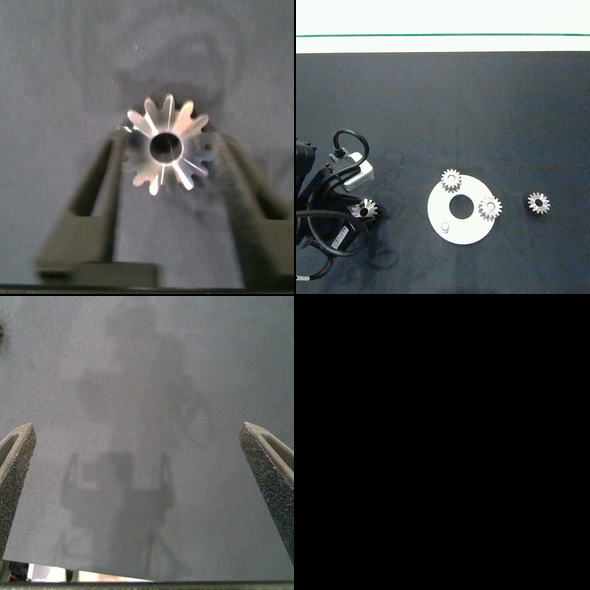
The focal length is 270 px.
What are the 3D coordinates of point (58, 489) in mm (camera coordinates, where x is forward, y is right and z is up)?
(298, -103, -54)

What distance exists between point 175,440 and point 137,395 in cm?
7.0

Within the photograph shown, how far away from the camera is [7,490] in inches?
3.46

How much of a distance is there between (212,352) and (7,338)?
0.807 feet

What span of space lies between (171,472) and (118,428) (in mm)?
82

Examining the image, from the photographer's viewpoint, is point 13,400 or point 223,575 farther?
point 223,575

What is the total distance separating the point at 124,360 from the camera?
0.314m

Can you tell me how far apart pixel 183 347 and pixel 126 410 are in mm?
104

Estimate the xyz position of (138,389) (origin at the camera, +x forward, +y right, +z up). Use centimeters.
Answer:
(31.6, -1.1, 6.4)

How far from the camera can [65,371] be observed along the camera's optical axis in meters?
0.302

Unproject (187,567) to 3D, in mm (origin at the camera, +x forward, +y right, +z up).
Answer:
(321, 47, -147)

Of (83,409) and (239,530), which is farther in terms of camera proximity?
(239,530)

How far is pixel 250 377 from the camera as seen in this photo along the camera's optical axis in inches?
13.36

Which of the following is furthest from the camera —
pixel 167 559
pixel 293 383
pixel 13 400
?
pixel 293 383

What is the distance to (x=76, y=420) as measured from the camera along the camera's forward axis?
30.3cm

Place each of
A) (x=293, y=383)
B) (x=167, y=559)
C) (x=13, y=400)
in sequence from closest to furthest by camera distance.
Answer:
(x=13, y=400)
(x=167, y=559)
(x=293, y=383)

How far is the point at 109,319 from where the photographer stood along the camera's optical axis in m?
0.313

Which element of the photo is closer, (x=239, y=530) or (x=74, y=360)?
(x=74, y=360)

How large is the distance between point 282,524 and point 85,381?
259 millimetres

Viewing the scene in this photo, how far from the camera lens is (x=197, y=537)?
1.062 ft

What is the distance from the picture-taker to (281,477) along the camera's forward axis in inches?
3.87

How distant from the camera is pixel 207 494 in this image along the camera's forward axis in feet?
1.073
